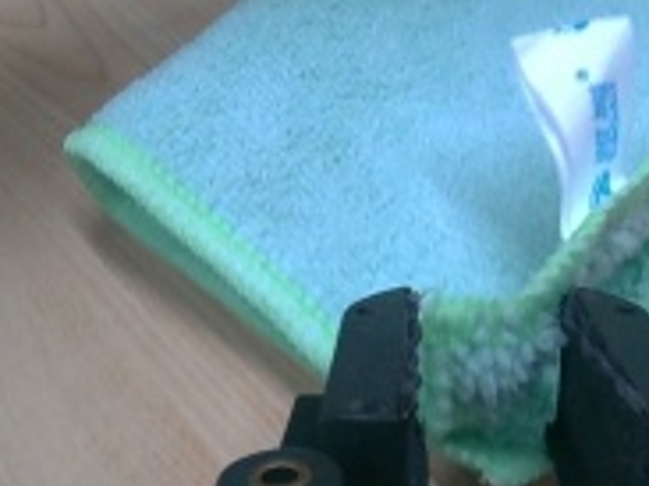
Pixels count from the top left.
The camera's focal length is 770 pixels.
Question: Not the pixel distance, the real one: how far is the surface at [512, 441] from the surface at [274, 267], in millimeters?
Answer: The surface at [274, 267] lies at a distance from the surface at [512, 441] of about 59 mm.

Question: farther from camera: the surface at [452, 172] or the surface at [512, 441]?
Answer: Comparing the surface at [512, 441] and the surface at [452, 172], the more distant object is the surface at [452, 172].

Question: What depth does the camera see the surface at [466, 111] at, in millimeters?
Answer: The surface at [466, 111] lies at roughly 152 mm from the camera.

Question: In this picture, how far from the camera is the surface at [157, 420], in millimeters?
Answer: The camera depth at the surface at [157, 420] is 136 mm.

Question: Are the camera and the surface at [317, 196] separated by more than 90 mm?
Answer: yes

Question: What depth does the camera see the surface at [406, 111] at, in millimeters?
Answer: The distance from the camera to the surface at [406, 111] comes out to 155 mm.

